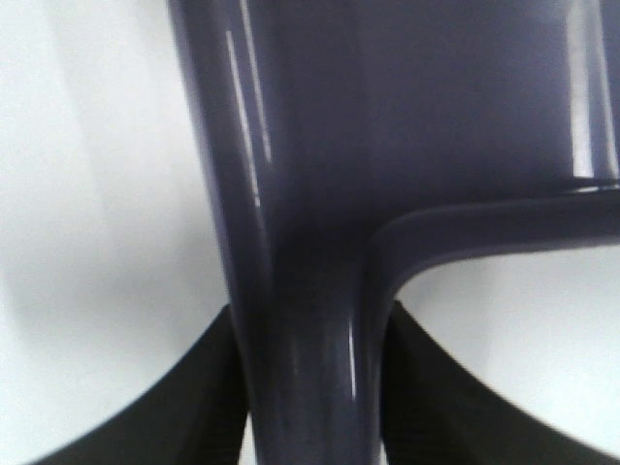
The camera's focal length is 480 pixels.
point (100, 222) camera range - 0.13 m.
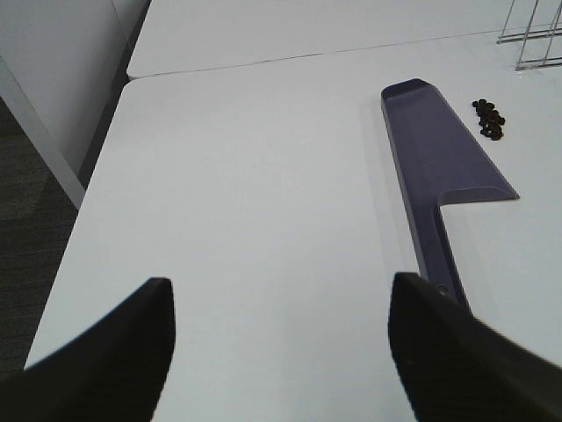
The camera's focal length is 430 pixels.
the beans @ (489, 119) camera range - 0.55 m.
